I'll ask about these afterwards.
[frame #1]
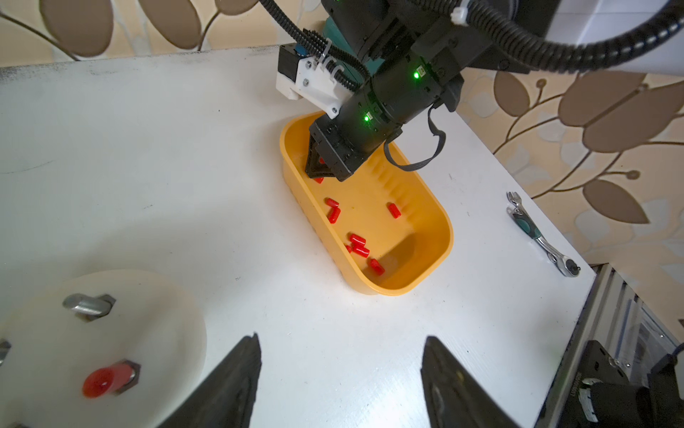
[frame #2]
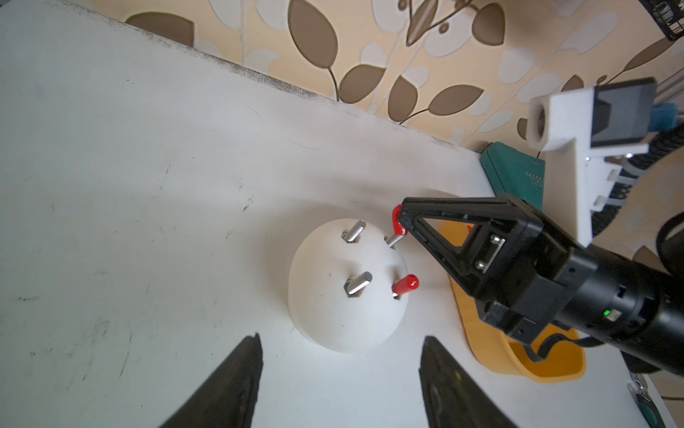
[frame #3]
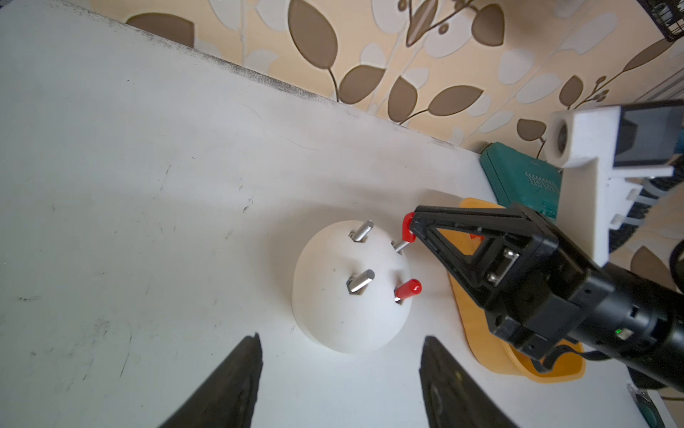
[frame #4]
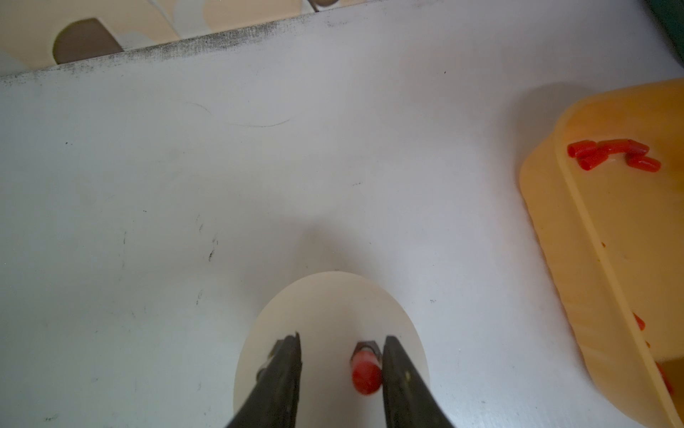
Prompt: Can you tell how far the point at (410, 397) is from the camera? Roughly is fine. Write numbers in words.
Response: six centimetres

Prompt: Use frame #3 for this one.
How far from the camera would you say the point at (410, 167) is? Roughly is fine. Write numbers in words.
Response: forty-nine centimetres

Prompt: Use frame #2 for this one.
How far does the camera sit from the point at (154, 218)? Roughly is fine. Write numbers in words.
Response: twenty-five centimetres

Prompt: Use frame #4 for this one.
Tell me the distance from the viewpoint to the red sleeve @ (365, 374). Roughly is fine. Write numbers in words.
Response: nine centimetres

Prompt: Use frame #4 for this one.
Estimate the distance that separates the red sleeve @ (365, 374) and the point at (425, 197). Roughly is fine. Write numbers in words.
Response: nineteen centimetres

